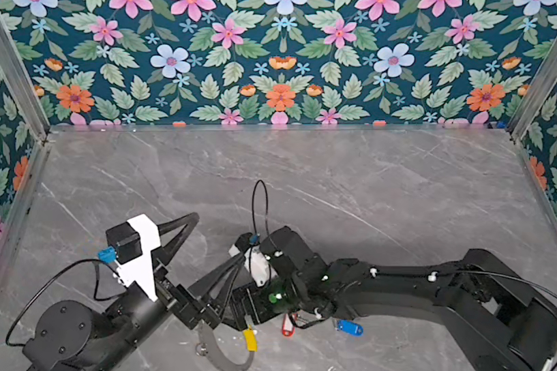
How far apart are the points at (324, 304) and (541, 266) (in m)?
0.577
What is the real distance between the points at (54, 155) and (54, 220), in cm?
19.3
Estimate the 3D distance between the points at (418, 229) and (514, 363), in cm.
57.2
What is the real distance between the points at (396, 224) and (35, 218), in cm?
76.9
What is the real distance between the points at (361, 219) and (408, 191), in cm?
13.8
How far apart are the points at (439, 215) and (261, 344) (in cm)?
48.1
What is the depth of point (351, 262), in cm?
71.7
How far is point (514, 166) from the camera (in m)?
1.148
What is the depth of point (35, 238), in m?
1.036
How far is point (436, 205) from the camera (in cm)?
109.6
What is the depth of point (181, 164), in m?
1.166
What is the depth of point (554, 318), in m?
0.527
